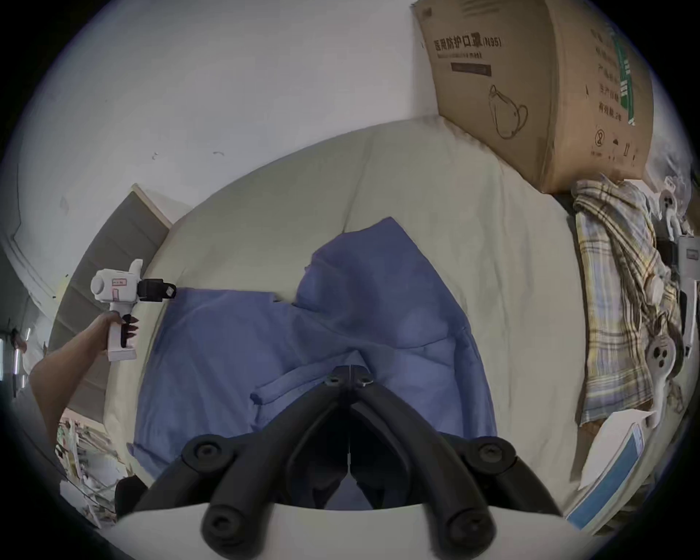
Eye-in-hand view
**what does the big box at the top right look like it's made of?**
brown cardboard

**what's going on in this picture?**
a black gripper is over a piece of blue clothing on a pale surface, with a cardboard box and some plaid fabric on the right and a hand holding a white device on the left.

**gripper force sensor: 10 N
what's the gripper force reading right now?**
10 N

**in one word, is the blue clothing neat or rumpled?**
rumpled

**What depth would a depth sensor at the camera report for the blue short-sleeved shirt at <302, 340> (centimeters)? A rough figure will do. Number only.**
23

